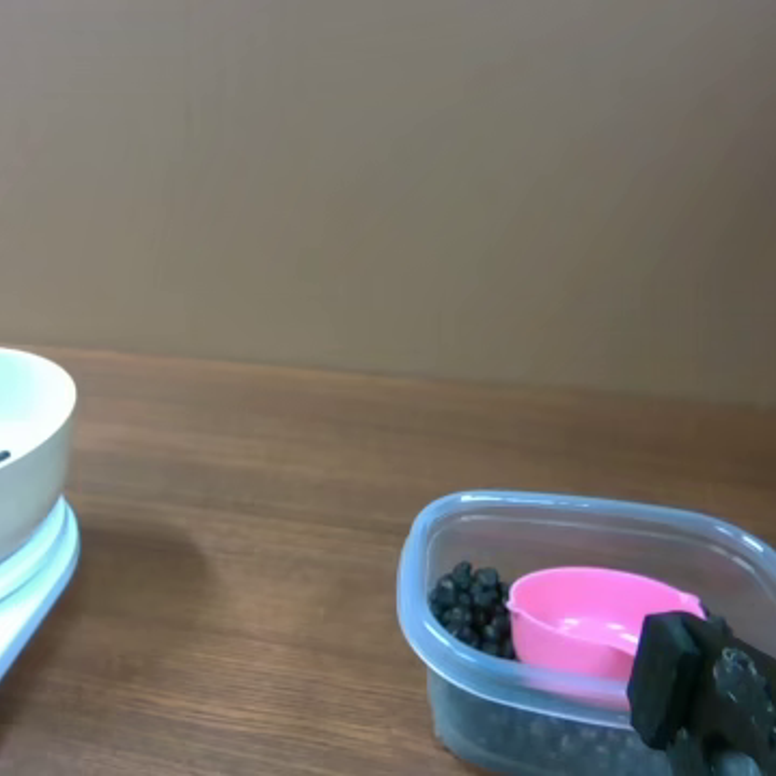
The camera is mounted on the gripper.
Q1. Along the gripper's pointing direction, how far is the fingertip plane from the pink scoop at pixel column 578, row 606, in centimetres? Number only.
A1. 16.5

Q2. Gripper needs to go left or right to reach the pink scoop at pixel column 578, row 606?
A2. right

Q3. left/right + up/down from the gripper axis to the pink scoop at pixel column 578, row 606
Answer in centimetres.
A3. 11.3 right and 14.2 down

